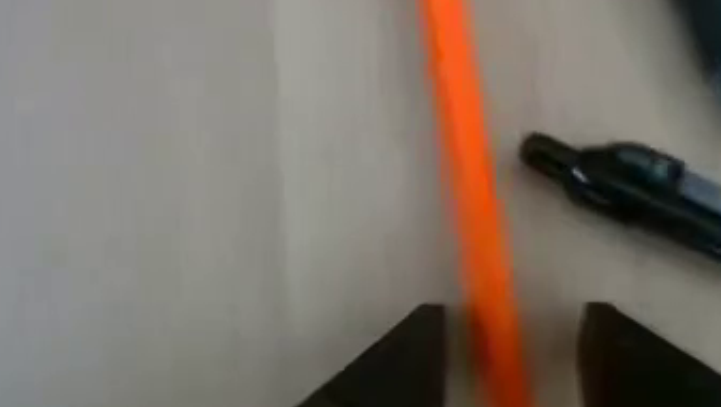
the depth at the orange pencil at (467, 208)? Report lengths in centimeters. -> 10.7
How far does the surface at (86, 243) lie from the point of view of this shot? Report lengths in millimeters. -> 111
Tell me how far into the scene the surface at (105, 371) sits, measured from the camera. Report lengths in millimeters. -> 108
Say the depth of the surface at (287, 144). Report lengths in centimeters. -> 11.2
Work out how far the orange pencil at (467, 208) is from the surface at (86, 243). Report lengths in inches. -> 2.3
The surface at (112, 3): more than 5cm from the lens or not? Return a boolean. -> true
